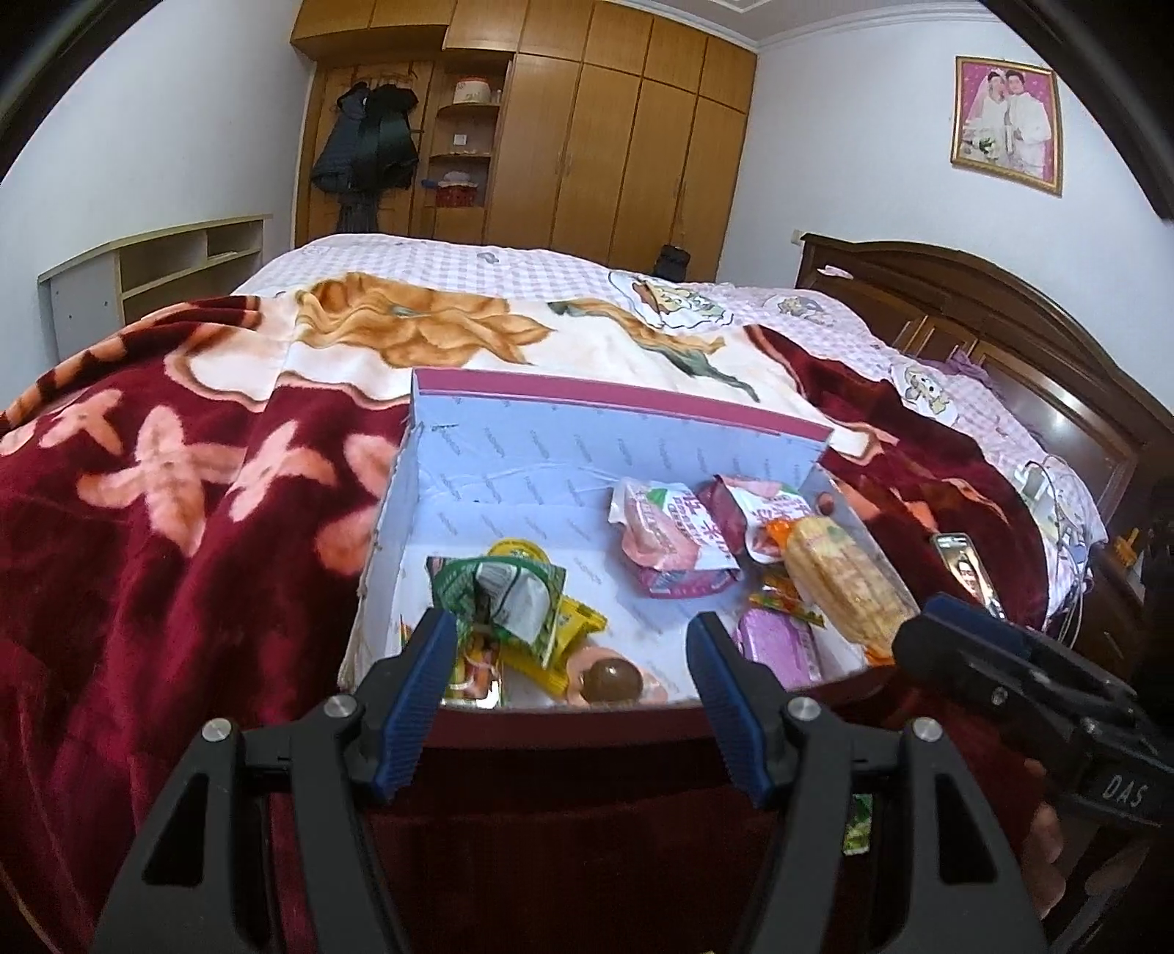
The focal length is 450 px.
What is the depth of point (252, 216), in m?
1.265
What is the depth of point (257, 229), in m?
1.386
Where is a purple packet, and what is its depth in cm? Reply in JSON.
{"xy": [776, 641], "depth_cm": 20.8}
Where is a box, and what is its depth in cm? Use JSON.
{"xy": [503, 452], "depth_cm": 26.7}
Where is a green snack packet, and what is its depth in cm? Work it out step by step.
Location: (515, 594)
Edges: (431, 586), (557, 618)
Size in pixels = √((557 − 431)² + (618 − 586)²) = 130 px
Actual size ≈ 5.4 cm
Depth = focal length × actual size / size in pixels = 450 × 5.4 / 130 = 18.7 cm
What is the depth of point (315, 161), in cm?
211.9
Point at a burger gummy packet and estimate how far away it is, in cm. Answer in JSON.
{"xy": [679, 551], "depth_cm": 22.8}
